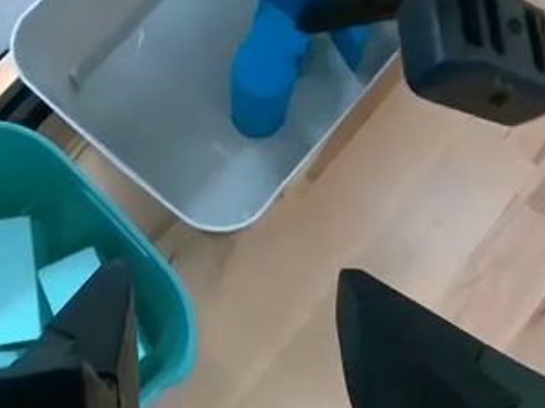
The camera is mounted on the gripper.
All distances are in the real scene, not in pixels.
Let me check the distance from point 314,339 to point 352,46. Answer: about 6.2 inches
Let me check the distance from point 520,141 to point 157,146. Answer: about 8.0 inches
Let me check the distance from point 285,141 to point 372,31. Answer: about 3.2 inches
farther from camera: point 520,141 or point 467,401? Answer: point 520,141
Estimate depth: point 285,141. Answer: about 12.9 inches
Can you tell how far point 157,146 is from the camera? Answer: about 12.7 inches
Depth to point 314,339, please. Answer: about 12.3 inches
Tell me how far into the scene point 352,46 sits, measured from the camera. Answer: about 12.6 inches
